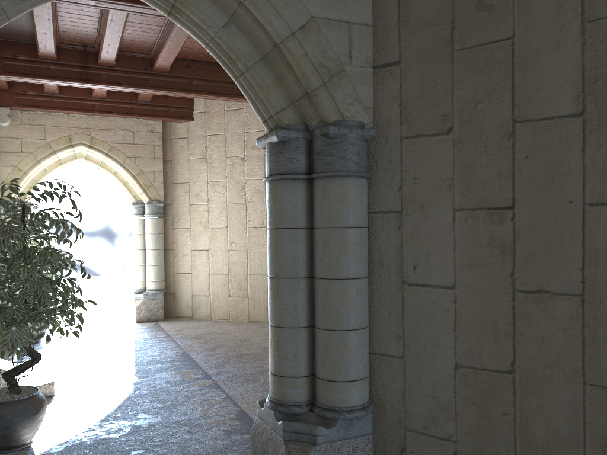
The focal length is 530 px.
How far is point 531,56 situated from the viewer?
2060mm

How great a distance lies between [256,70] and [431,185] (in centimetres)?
94

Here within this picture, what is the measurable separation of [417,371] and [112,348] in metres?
4.44

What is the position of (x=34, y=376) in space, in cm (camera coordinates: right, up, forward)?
(-222, -103, 432)

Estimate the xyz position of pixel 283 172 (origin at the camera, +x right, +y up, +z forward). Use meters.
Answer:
(-0.09, 0.37, 2.42)

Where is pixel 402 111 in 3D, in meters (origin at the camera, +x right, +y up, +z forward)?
(0.45, 0.64, 2.40)

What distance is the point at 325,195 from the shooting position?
93.1 inches

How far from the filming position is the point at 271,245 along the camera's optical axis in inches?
97.8

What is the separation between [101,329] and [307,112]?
5.70 meters

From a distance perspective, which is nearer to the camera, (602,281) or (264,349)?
(602,281)

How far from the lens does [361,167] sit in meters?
2.38

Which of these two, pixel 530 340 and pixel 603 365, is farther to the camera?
pixel 530 340

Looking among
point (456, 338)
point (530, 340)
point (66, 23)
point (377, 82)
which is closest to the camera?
point (530, 340)

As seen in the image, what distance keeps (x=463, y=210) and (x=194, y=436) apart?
217 centimetres

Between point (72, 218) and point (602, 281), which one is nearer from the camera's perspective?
point (602, 281)

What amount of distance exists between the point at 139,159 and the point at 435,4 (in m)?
6.04

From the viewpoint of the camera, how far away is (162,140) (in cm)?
794

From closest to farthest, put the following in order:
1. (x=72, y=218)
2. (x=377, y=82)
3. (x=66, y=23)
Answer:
(x=377, y=82)
(x=66, y=23)
(x=72, y=218)

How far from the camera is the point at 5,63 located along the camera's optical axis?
5444 millimetres

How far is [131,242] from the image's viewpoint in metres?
9.34

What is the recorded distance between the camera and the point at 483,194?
2.19 m

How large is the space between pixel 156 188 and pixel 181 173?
1.42 feet

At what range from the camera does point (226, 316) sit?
766cm
